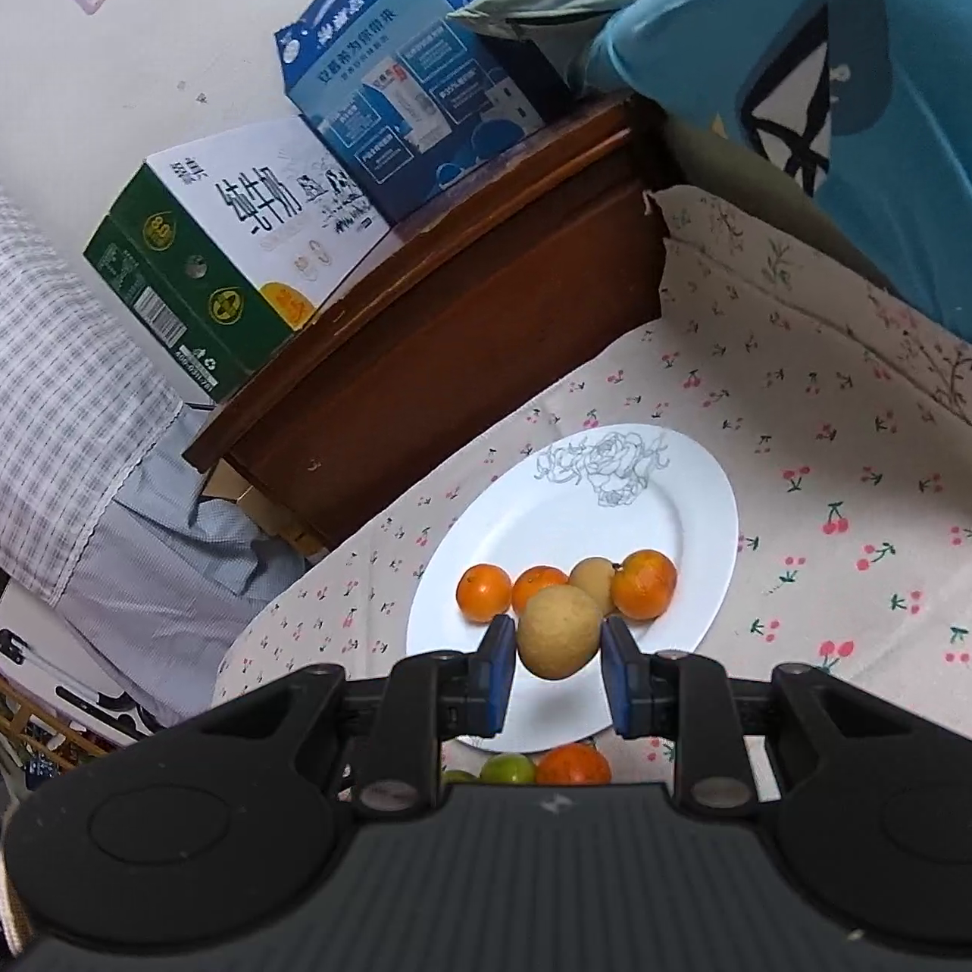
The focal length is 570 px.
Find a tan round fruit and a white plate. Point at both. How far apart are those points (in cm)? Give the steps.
Tan round fruit: at (560, 621), depth ~ 14.5 cm
White plate: at (614, 491), depth ~ 32.4 cm
Gap across the image ~ 4.8 cm
Depth gap = 32.4 - 14.5 = 17.9 cm
Straight-line distance = sqrt(gap across the image**2 + depth gap**2) = sqrt(4.8**2 + 17.9**2) = 18.5 cm
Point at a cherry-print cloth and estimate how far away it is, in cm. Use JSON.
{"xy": [951, 539], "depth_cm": 18.7}
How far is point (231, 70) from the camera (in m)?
0.525
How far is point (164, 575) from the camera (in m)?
0.588
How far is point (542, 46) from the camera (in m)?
0.496
